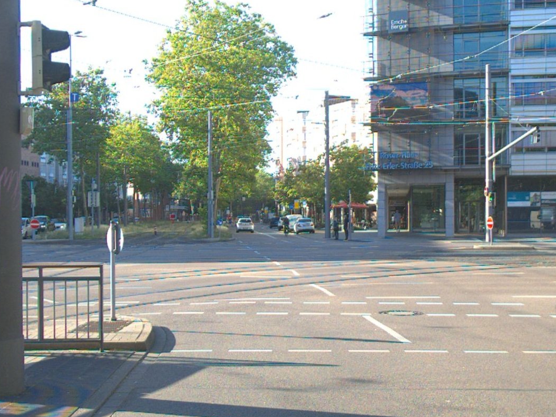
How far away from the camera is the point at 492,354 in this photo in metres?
9.91

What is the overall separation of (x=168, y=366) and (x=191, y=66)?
5948cm

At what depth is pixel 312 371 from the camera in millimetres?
8665

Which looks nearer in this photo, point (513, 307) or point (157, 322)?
point (157, 322)

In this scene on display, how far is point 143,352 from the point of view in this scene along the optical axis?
389 inches

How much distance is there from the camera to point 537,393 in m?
7.62

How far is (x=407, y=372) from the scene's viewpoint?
8638mm

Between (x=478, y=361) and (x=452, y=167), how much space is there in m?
53.7

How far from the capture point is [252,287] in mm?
19951

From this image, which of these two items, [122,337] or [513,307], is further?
[513,307]

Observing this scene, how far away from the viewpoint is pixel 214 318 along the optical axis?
526 inches

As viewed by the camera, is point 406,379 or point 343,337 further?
point 343,337

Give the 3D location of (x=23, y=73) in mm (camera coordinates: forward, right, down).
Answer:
(7633, -2263, -1150)

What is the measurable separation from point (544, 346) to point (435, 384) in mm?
3146

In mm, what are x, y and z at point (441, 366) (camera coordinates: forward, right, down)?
(9107, 1762, 1615)

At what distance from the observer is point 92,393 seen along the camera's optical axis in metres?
7.57

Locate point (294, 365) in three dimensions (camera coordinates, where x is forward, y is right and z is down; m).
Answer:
(9.08, 0.17, 1.60)

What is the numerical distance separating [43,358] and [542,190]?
5693cm

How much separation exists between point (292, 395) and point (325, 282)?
13438 millimetres

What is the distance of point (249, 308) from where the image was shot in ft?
48.7

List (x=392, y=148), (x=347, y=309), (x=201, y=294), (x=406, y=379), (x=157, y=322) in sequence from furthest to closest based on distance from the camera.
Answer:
(x=392, y=148), (x=201, y=294), (x=347, y=309), (x=157, y=322), (x=406, y=379)

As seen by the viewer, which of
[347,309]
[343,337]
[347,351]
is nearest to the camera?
[347,351]

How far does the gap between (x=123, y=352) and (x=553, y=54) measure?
5564cm
